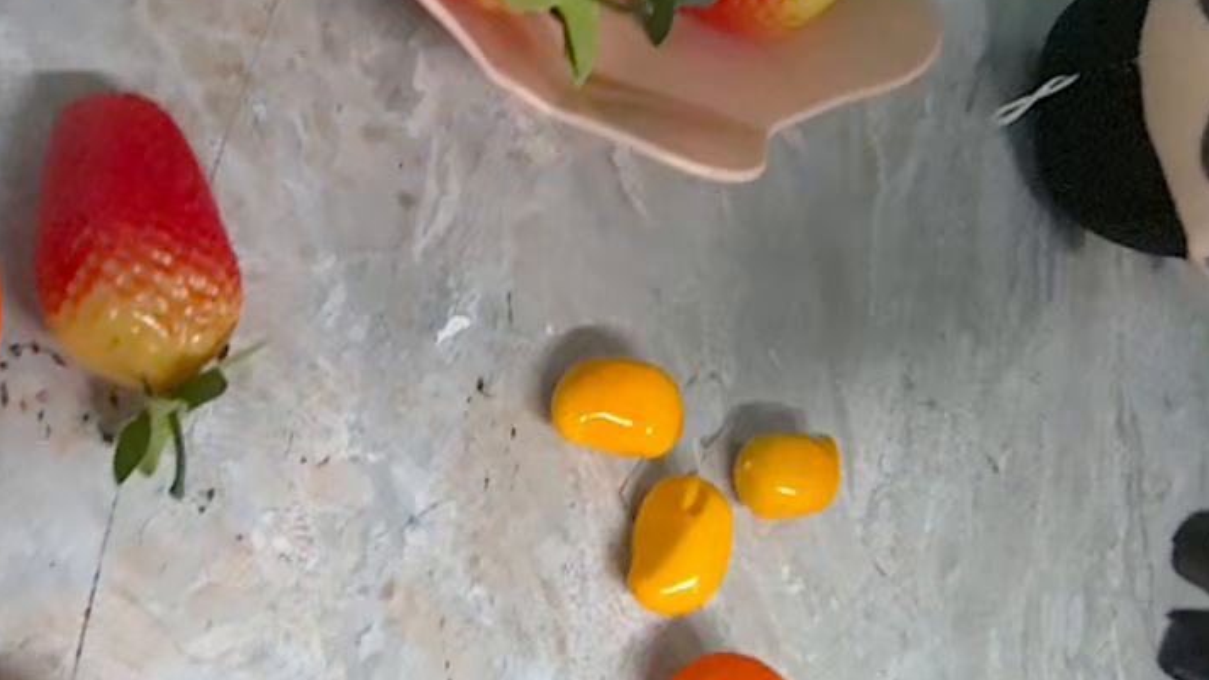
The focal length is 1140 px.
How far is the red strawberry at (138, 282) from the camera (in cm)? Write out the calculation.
True size ≈ 6.3 cm
Edges: (72, 105), (186, 410)
Size in pixels = √((186 − 72)² + (410 − 105)²) = 326 px
Distance = focal length × true size / size in pixels = 1140 × 6.3 / 326 = 22.0 cm
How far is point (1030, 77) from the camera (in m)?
0.465
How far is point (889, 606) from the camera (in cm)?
37.6
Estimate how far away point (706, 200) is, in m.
0.352
